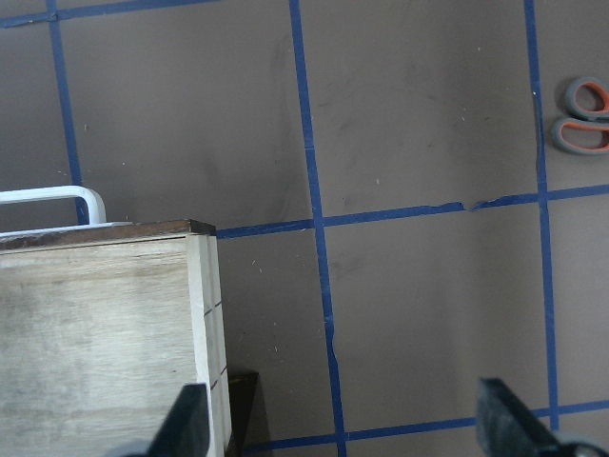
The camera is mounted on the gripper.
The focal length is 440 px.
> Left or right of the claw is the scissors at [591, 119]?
Confirmed: right.
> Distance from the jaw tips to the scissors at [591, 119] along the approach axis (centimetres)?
30.8 centimetres along the approach axis.
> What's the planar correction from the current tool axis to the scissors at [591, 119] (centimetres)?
Shift 27.6 centimetres right and 14.0 centimetres up.
